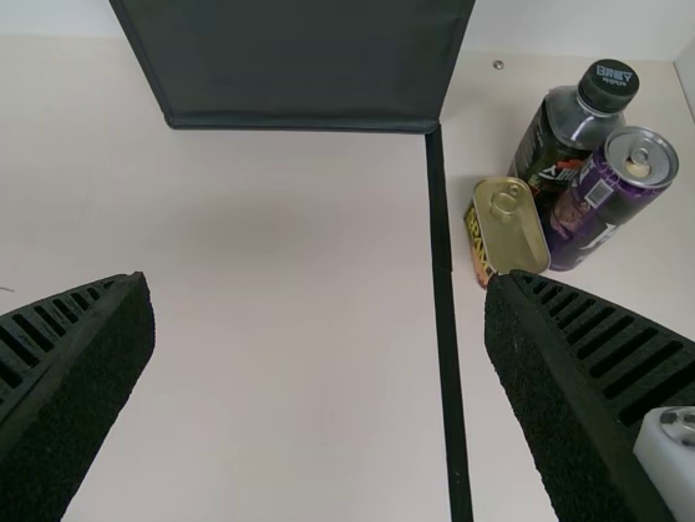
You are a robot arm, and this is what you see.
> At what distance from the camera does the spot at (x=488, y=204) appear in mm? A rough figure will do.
Somewhere near 451 mm.
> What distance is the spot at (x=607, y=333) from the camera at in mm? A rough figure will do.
It's roughly 86 mm from the lens.
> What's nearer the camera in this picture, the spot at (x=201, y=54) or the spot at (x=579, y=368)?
The spot at (x=579, y=368).
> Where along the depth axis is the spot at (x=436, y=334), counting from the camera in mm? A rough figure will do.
About 447 mm from the camera.
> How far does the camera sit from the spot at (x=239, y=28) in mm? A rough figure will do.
I'd say 403 mm.
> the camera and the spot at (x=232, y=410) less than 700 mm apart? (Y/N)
Y
